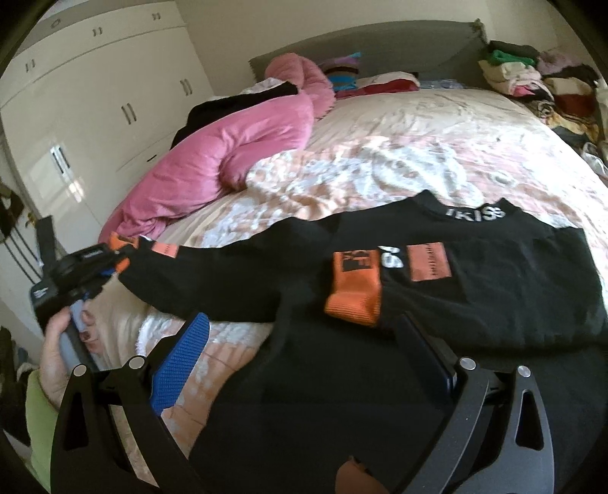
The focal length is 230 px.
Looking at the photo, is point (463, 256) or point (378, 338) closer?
point (378, 338)

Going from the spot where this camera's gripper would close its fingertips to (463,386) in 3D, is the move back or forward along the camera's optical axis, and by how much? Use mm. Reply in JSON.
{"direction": "back", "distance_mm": 77}

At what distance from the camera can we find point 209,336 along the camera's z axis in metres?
0.241

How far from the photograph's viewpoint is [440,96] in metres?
0.897

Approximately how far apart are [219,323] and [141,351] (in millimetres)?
136

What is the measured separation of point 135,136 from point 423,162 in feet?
7.478

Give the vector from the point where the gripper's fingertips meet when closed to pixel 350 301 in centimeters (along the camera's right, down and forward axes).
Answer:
(4.1, 0.9, 6.9)

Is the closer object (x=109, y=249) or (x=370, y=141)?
(x=109, y=249)

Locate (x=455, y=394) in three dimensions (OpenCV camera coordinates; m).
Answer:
(0.050, 0.047, 0.053)

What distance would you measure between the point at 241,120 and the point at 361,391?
0.672 metres

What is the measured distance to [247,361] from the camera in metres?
0.204

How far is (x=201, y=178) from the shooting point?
0.539 m

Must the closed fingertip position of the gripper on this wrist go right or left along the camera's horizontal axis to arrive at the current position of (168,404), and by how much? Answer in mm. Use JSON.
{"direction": "left", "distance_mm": 49}

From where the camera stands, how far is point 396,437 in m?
0.114

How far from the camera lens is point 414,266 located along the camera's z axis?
8.78 inches

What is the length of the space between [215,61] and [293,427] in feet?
9.951

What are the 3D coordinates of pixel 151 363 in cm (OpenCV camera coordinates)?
(-5.5, 4.1, 6.4)

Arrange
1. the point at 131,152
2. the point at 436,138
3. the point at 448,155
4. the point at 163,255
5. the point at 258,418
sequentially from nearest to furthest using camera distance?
the point at 258,418, the point at 163,255, the point at 448,155, the point at 436,138, the point at 131,152

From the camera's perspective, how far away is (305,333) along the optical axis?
200mm

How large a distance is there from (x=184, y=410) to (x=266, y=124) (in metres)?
0.670

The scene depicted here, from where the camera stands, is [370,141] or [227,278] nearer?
[227,278]

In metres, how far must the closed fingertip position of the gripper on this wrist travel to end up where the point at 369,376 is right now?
0.086

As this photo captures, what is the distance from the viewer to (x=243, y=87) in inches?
80.26

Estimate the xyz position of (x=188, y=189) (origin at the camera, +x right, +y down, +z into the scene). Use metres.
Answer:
(-0.286, -0.151, 0.523)

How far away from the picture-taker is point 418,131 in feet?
1.804

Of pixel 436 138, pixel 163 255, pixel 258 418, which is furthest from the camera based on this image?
pixel 436 138

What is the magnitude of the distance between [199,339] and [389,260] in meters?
0.195
